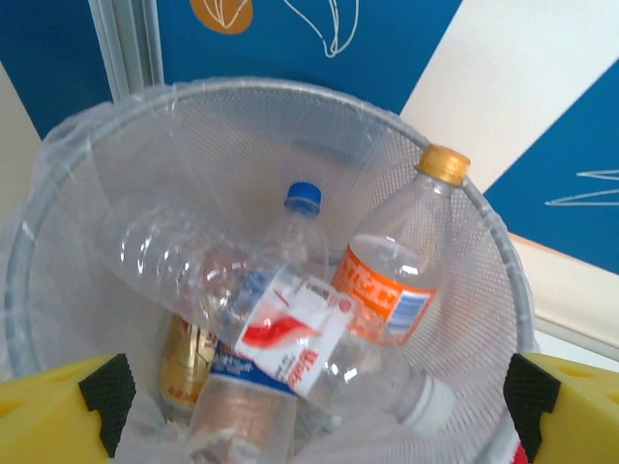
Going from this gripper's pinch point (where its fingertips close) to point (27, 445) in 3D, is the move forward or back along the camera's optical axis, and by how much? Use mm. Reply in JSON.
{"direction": "back", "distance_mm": 31}

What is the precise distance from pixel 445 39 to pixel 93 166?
0.274m

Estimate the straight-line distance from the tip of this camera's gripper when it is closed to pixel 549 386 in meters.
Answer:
0.050

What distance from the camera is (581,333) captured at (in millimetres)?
562

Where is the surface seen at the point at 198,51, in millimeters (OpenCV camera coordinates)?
(-111, -180, 377)

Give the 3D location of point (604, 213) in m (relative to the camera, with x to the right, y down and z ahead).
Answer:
(0.307, -0.019, 0.391)

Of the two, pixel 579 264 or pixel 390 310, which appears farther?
pixel 579 264

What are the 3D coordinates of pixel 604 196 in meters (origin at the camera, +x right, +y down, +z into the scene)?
(0.294, -0.035, 0.376)

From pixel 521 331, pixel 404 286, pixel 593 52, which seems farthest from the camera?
pixel 593 52

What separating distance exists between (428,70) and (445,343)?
0.743ft

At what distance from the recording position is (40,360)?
5.64 inches

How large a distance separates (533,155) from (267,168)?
255mm

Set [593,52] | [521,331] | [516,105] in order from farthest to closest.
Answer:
[516,105] > [593,52] > [521,331]

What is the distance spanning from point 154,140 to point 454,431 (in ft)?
0.775

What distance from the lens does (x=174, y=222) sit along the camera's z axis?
0.747 ft

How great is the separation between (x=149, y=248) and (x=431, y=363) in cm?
20.2

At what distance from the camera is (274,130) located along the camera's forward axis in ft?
0.959

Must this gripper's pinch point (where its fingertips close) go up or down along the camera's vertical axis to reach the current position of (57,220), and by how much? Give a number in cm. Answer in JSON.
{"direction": "up", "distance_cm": 4.0}

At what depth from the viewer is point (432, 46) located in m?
0.310

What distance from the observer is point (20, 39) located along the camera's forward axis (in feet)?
0.881

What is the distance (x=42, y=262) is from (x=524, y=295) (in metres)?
0.247

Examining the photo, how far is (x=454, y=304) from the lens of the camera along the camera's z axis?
0.261 meters

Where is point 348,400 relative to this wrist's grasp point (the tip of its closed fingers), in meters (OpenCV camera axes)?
(0.020, 0.059, 0.117)

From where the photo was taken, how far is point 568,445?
0.072 metres

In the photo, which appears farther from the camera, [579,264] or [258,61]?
[579,264]

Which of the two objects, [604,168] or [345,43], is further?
[604,168]

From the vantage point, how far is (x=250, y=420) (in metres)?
0.229
